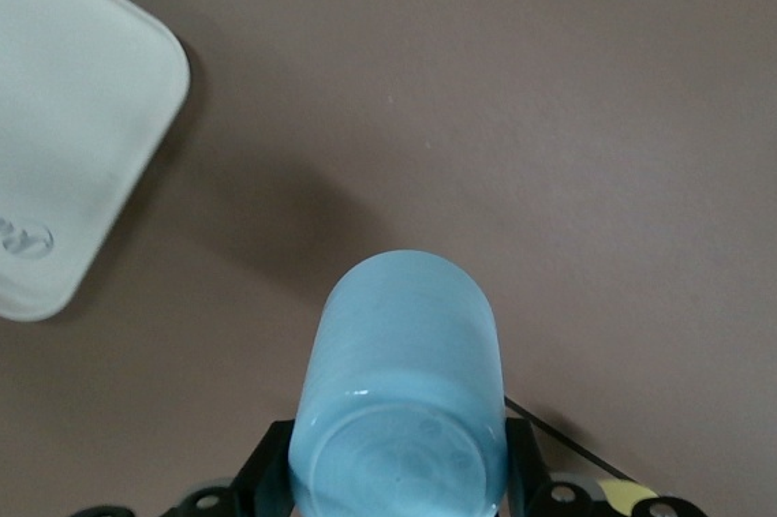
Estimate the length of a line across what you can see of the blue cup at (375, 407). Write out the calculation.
Actual size ~ 5.3 cm
Opposite edges: (299, 407), (503, 407)
Size in the image = 503 - 299 = 204 px
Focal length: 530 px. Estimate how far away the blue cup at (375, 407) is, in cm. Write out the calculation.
Depth = focal length * actual size / size in the image = 530 * 5.3 / 204 = 13.8 cm
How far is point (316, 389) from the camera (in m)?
0.14
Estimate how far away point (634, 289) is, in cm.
38.7
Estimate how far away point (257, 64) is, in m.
0.34
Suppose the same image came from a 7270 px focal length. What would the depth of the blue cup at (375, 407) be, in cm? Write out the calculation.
Depth = focal length * actual size / size in the image = 7270 * 5.3 / 204 = 188.9 cm
